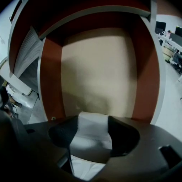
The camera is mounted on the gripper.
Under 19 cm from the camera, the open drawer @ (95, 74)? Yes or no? Yes.
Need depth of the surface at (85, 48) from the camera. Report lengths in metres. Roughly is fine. Around 0.10 m.
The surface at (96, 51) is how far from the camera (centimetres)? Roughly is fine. The depth is 10 cm.
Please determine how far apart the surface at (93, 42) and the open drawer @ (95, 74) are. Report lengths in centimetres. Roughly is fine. About 8 cm, straight-line.
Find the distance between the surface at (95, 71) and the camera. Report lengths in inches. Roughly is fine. It's 4 in away.
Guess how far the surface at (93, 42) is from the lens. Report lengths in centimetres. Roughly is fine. That's 9 cm.
